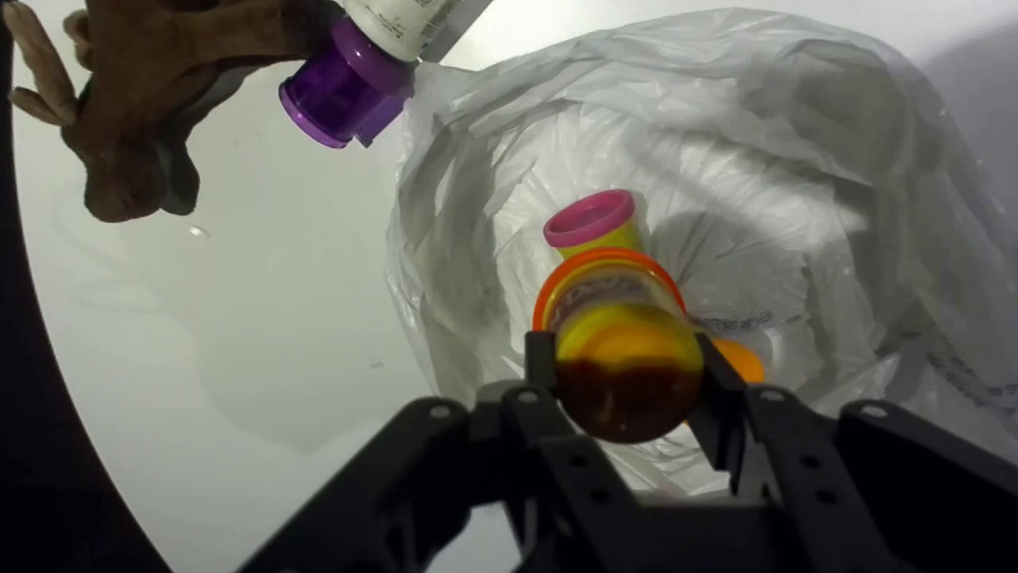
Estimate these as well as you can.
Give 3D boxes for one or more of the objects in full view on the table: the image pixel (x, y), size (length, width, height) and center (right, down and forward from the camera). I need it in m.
purple plastic container: [351, 88]; [0.058, 0.043, 0.049]; [-0.081, -0.108, 0.317] m

